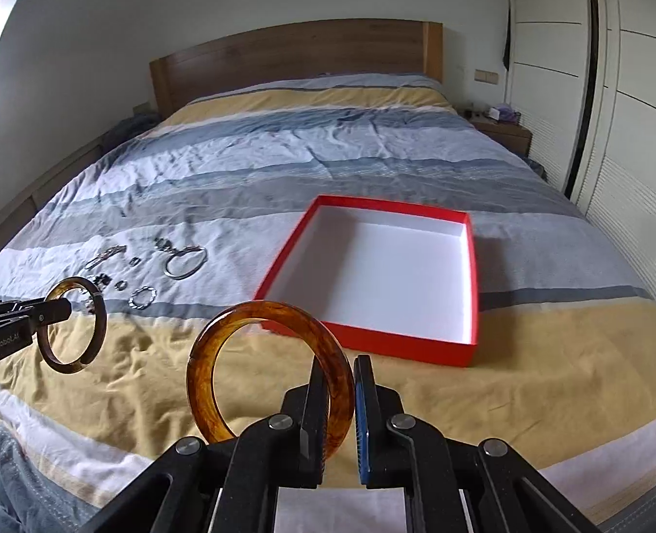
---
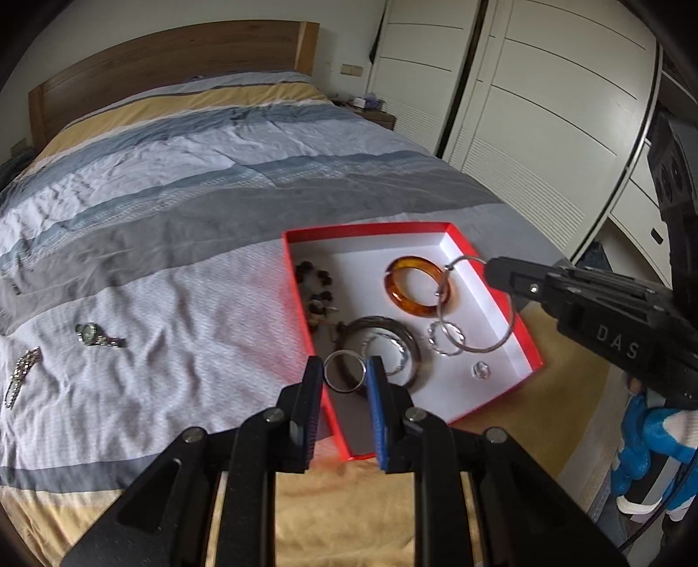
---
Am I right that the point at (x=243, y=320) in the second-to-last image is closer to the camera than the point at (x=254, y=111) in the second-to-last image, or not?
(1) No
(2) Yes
(2) Yes
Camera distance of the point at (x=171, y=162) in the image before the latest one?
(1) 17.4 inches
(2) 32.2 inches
(2) 32.2 inches
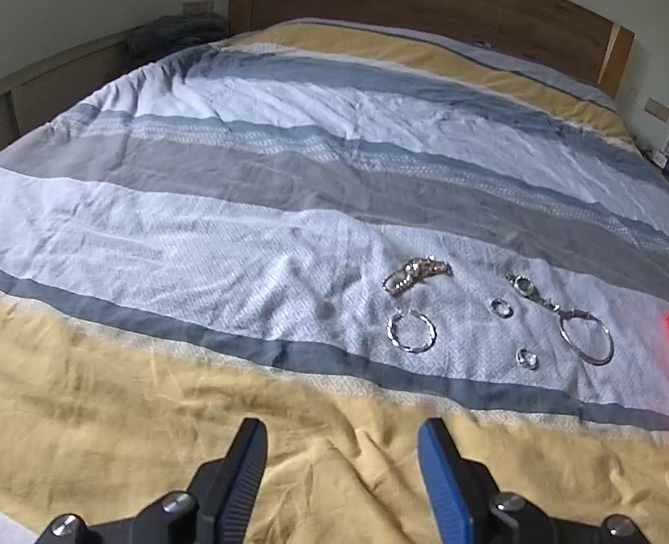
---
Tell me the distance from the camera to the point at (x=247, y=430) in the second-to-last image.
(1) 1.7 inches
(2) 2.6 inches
(2) 2.6 inches
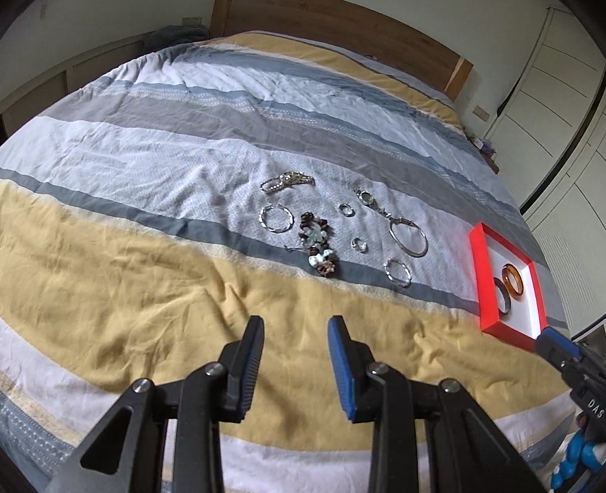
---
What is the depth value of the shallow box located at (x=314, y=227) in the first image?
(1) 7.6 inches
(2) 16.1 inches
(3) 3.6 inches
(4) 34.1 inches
(2) 16.1 inches
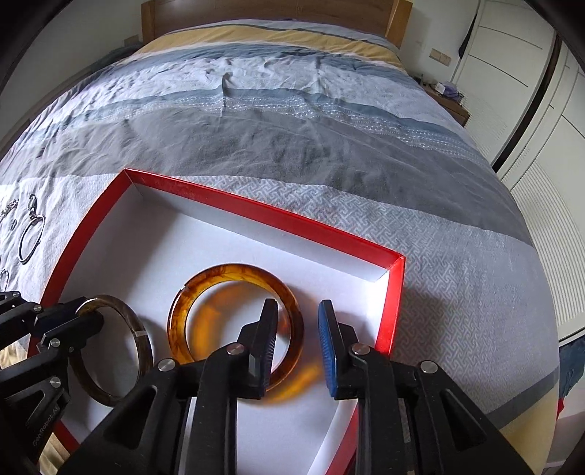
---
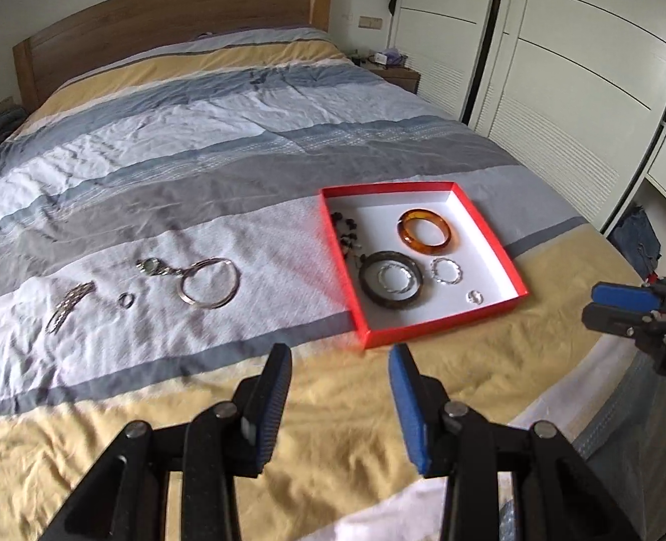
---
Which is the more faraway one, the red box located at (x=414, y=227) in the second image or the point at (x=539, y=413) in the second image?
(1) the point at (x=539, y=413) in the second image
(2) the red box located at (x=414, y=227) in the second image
(2) the red box located at (x=414, y=227) in the second image
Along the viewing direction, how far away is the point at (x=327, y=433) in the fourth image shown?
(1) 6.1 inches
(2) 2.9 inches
(1) 6.1 inches
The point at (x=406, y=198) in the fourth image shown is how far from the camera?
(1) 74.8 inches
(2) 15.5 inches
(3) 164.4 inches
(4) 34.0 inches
(2) 15.5 inches
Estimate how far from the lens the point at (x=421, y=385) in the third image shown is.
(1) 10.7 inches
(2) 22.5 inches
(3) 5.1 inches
(1) 10.7 inches
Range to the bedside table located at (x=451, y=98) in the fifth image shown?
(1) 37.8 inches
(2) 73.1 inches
(1) 37.8 inches
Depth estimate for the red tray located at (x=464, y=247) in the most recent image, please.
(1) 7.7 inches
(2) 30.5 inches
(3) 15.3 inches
(3) 15.3 inches
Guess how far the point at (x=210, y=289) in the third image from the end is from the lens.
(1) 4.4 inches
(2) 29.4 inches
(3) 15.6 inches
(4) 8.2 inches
(4) 8.2 inches
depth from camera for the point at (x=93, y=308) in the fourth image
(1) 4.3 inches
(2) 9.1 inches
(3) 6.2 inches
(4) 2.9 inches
(3) 6.2 inches
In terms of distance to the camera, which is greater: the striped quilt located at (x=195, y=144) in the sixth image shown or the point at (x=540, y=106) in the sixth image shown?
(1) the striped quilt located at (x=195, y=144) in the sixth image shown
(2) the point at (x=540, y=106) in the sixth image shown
(2) the point at (x=540, y=106) in the sixth image shown
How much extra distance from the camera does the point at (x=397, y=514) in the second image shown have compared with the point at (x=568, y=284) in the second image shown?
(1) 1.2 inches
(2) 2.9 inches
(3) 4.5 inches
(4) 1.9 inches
(4) 1.9 inches
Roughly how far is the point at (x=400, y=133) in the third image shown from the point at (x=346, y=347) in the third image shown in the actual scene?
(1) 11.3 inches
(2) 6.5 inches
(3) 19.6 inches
(3) 19.6 inches
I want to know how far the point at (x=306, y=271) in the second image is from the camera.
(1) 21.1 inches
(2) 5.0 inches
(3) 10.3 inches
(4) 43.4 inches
(3) 10.3 inches
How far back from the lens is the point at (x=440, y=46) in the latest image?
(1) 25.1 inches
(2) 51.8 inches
(2) 51.8 inches
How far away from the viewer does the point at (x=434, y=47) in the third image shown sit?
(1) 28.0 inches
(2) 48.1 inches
(2) 48.1 inches
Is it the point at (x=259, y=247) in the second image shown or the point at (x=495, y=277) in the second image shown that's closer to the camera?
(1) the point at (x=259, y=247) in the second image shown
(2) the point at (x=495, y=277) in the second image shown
(2) the point at (x=495, y=277) in the second image shown
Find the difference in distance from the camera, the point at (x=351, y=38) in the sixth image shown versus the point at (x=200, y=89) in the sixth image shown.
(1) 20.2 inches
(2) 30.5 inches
(2) 30.5 inches
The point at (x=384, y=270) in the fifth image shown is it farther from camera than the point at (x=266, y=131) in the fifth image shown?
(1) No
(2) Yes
(1) No
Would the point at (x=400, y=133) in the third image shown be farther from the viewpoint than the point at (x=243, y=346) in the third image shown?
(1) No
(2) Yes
(2) Yes
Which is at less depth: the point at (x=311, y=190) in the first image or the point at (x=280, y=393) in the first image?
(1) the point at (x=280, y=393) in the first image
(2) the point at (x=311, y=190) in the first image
(1) the point at (x=280, y=393) in the first image
